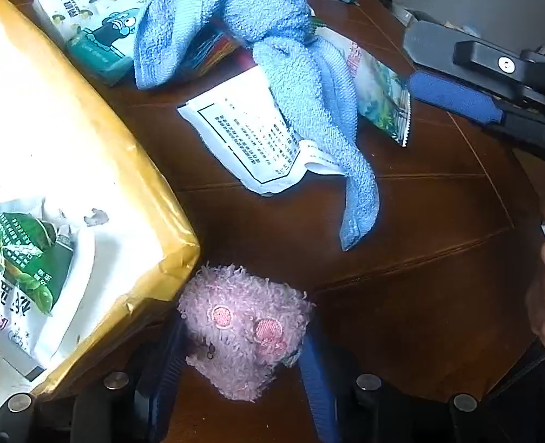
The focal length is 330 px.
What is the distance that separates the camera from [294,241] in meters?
0.174

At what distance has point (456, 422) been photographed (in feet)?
0.196

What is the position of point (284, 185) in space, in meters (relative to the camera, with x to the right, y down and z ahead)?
(0.007, -0.019, 0.175)

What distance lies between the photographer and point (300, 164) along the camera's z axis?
0.573 feet

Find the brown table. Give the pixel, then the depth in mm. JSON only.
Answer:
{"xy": [435, 236], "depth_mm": 219}

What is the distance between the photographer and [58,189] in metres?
0.129

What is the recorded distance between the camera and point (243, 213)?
0.171m

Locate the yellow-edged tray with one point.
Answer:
(159, 177)

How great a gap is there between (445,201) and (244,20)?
199 millimetres

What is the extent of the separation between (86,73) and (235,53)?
0.106 metres

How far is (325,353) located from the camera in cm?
9.1

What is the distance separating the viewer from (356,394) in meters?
0.074

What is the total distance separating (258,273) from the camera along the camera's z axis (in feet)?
0.517

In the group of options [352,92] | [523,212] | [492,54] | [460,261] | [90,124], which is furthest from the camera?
[523,212]

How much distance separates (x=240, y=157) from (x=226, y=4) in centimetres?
9.6

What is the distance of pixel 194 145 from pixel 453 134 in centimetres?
27.7

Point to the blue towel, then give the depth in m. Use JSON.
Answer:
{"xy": [300, 74], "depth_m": 0.162}

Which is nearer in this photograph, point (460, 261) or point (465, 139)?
point (460, 261)

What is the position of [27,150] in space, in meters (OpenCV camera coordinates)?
(-0.125, -0.038, 0.134)

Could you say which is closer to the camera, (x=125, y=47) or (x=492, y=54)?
(x=492, y=54)
